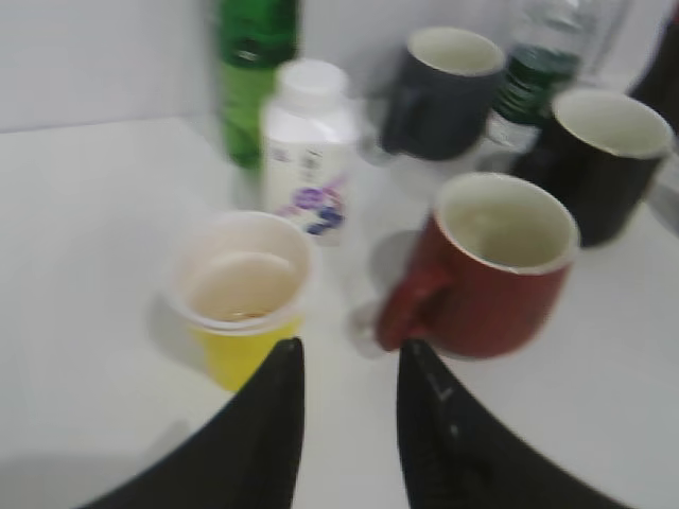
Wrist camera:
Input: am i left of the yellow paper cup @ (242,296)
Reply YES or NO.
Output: NO.
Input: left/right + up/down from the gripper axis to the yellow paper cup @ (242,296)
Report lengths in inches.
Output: 2.2 in to the left / 2.2 in down.
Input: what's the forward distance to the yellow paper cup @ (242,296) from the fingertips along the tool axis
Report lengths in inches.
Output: Roughly 6.1 in.
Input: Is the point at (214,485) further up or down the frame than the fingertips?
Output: Down.
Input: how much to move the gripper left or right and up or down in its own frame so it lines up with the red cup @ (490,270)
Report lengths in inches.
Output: 2.8 in to the right / 1.3 in down.
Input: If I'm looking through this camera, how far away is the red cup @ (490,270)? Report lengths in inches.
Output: Roughly 10.3 in.
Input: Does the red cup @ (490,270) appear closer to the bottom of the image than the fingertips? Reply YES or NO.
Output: NO.
